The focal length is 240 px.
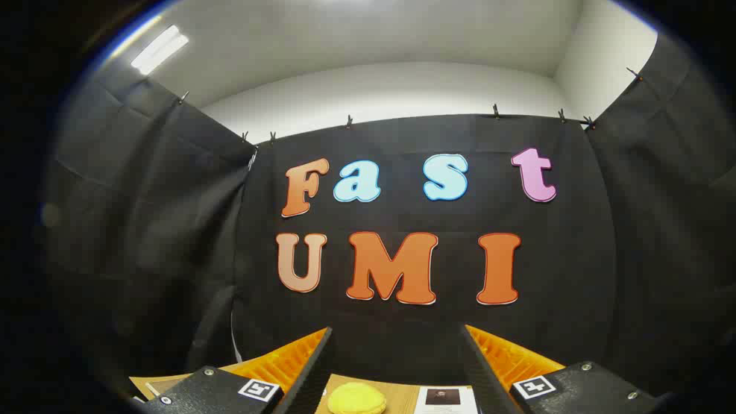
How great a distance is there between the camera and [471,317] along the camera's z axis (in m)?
0.74

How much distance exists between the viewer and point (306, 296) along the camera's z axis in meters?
1.03

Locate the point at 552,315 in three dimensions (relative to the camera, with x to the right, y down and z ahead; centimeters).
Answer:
(67.0, 44.9, 62.0)

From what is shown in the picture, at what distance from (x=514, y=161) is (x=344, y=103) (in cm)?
175.3

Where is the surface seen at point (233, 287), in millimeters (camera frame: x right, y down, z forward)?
(-757, 478, 1137)

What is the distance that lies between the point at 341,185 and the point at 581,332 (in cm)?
131.1

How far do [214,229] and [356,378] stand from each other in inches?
43.06

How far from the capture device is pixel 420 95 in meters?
1.97

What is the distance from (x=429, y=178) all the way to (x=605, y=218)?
830 millimetres

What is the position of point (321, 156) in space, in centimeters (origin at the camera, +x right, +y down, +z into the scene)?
(-26.8, -32.8, 133.9)

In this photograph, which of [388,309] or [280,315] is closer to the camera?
[388,309]

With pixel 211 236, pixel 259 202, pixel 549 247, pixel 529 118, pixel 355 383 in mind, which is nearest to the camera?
pixel 355 383

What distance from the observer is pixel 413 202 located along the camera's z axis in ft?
3.34

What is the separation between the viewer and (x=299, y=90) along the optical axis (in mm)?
2482

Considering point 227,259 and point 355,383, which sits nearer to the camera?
point 355,383

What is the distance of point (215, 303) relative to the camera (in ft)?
3.31

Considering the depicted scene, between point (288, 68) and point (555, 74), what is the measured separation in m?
3.19

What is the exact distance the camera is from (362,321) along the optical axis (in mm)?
884

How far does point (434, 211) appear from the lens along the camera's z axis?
0.97m

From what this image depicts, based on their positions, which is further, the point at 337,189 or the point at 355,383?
the point at 337,189

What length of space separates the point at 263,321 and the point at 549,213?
1.46 m

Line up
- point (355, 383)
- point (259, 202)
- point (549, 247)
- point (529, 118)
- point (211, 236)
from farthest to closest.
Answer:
point (259, 202), point (211, 236), point (529, 118), point (549, 247), point (355, 383)

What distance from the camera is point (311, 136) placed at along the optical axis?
4.765 feet
